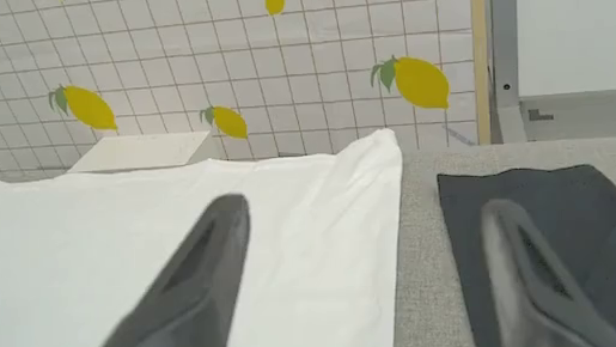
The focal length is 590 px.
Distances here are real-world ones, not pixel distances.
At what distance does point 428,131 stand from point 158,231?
0.57 m

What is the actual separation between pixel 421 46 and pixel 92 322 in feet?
2.04

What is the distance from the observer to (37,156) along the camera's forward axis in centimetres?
110.9

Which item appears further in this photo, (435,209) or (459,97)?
(459,97)

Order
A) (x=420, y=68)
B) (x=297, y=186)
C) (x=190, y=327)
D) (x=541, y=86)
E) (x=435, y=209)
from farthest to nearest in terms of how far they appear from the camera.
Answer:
(x=541, y=86) → (x=420, y=68) → (x=297, y=186) → (x=435, y=209) → (x=190, y=327)

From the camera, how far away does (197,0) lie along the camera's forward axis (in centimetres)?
86.1

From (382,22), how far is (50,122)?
2.027 feet

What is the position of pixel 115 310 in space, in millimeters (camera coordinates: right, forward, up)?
(-103, 323, -73)

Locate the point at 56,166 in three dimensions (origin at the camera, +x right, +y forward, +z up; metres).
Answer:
(-0.460, 1.109, 0.012)

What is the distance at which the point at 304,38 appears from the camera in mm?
854

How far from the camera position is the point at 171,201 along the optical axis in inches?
16.27

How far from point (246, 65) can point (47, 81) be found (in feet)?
1.19

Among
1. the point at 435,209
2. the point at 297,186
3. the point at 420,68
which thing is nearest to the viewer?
the point at 435,209

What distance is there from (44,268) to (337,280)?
0.617 ft

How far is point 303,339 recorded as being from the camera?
281mm

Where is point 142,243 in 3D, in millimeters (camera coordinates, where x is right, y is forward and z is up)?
(-103, 375, -44)

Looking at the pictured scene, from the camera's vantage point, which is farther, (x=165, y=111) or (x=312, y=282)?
(x=165, y=111)

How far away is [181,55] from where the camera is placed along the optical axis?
0.92 metres

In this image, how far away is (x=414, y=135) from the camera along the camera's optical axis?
0.88 meters

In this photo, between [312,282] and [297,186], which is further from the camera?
[297,186]

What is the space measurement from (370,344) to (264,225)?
0.12 meters

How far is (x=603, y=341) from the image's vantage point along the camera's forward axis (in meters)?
0.07

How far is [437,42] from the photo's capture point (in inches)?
31.71
